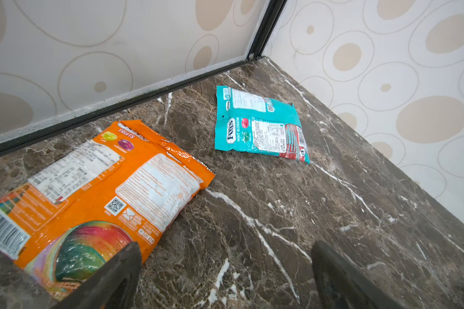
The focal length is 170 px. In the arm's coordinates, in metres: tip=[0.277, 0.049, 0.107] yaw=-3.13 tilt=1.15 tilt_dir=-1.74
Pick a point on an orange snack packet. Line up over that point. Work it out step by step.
Orange snack packet: pixel (109, 196)
Spot straight below the gripper: (188, 270)
Gap right in the image ≈ -0.080 m
Gap up in the image ≈ 0.046 m
Image right, in the arm's axes = (cos(yaw), sin(yaw)) = (cos(-3.13), sin(-3.13)) = (-1.000, -0.012)
Image up, in the arm's axes = (-sin(yaw), cos(yaw)) = (0.012, -1.000)
Move = gap right × image right + gap up × image up = -0.080 × (-1.000, -0.012) + 0.046 × (0.012, -1.000) = (0.081, -0.045) m
Goal = tip + move = (0.277, 0.049) + (0.081, -0.045) = (0.358, 0.004) m
Distance to move = √(0.081² + (-0.045)²) = 0.093 m
Lined up before moving (within 0.02 m)? 0.093 ≥ 0.02, so no
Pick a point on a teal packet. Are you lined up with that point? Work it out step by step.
Teal packet: pixel (257, 125)
Spot straight below the gripper: (188, 270)
Gap right in the image ≈ 0.083 m
Gap up in the image ≈ 0.187 m
Image right, in the arm's axes = (cos(yaw), sin(yaw)) = (cos(-3.13), sin(-3.13)) = (-1.000, -0.012)
Image up, in the arm's axes = (-sin(yaw), cos(yaw)) = (0.012, -1.000)
Move = gap right × image right + gap up × image up = 0.083 × (-1.000, -0.012) + 0.187 × (0.012, -1.000) = (-0.081, -0.188) m
Goal = tip + move = (0.277, 0.049) + (-0.081, -0.188) = (0.196, -0.139) m
Distance to move = √((-0.081)² + (-0.188)²) = 0.205 m
Lined up (within 0.02 m)? 0.205 ≥ 0.02, so no
